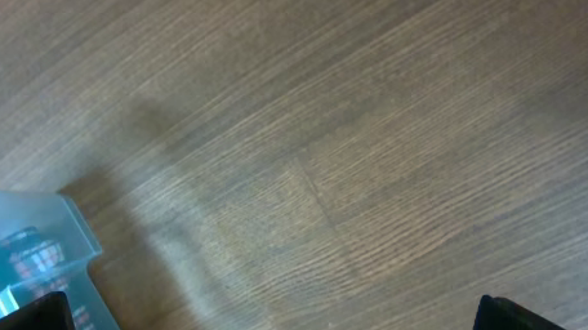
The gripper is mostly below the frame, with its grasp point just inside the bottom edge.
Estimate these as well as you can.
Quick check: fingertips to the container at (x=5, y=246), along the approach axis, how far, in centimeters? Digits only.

16.5

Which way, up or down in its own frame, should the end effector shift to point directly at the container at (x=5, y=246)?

down

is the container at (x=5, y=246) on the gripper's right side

no

